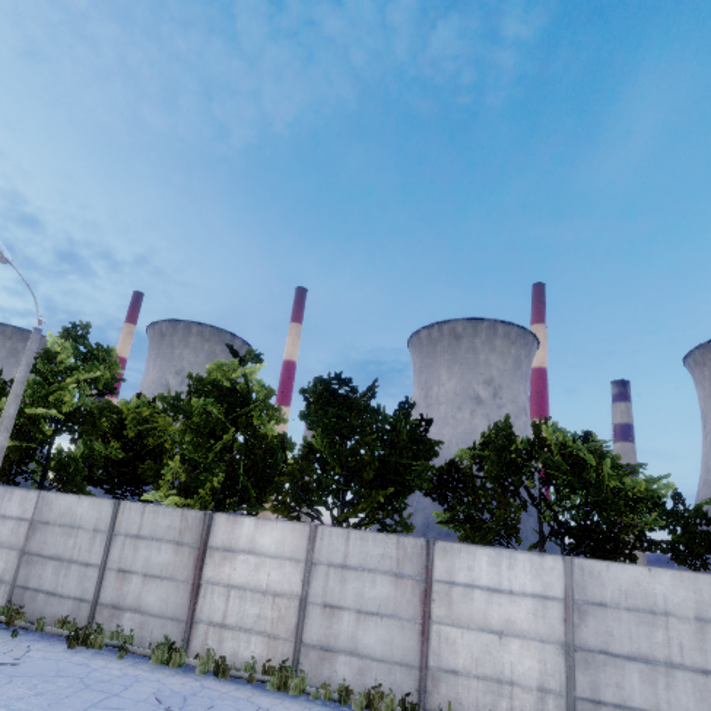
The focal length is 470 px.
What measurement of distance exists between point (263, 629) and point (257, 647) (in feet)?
1.40

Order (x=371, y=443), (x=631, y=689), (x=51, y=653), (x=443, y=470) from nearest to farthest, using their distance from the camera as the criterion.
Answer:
(x=631, y=689)
(x=51, y=653)
(x=371, y=443)
(x=443, y=470)

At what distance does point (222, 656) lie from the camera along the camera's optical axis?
33.6 feet

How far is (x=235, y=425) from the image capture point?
17.3 metres

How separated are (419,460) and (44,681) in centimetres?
1260

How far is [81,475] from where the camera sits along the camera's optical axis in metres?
18.5

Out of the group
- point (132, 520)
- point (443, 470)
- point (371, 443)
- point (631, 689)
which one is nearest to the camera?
point (631, 689)

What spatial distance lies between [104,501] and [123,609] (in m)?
3.13

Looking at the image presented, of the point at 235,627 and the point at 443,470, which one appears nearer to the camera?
the point at 235,627

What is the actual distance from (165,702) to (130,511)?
19.4 ft

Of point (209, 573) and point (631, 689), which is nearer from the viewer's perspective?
point (631, 689)

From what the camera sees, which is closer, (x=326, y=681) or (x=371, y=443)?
(x=326, y=681)

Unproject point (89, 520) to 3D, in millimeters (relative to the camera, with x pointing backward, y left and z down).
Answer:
(-13029, 7939, 4977)

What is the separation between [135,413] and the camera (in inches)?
661

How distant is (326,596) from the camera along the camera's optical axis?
11107 mm

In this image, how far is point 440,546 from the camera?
11068mm

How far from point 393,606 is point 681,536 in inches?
417

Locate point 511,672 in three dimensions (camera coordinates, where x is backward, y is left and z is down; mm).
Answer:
(-9789, -3392, 6967)

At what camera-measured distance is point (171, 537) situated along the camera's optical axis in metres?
12.3

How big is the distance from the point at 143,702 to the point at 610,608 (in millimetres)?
9800

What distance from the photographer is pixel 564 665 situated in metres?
9.68

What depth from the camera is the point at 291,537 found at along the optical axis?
38.8 feet

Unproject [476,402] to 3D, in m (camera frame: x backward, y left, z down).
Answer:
(-80.00, -20.22, 8.52)
